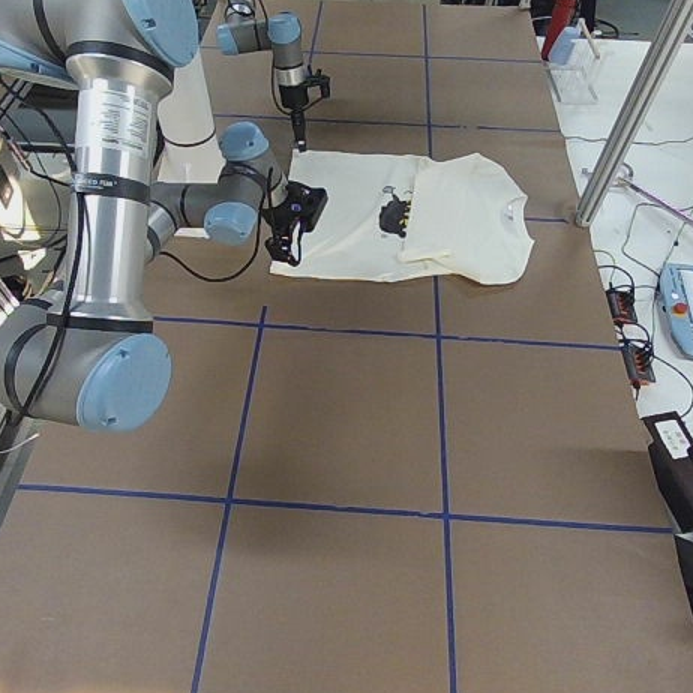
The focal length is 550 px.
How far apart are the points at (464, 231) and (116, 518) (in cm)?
103.4
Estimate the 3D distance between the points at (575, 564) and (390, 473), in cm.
35.0
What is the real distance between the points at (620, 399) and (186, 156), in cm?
110.0
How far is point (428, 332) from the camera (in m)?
1.241
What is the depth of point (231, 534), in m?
0.982
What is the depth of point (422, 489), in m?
1.032
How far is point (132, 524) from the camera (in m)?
0.993
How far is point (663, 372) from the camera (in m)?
1.302
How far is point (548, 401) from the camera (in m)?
1.143
